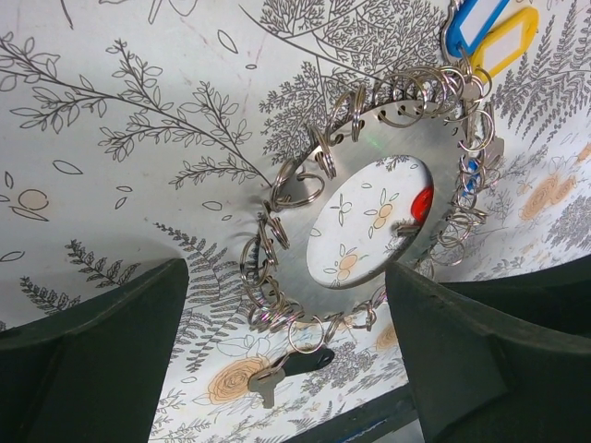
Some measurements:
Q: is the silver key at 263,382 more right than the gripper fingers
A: No.
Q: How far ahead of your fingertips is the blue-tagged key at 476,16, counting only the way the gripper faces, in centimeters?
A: 8.8 centimeters.
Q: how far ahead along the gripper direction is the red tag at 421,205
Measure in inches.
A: 2.7 inches.
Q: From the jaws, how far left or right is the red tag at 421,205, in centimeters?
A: Right 8.2 centimeters.
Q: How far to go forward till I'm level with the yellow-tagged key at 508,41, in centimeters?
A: 10.1 centimeters.
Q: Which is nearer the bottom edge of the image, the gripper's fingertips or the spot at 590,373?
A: The spot at 590,373.
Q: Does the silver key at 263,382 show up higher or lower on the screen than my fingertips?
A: Lower.
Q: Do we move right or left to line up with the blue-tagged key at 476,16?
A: Right.
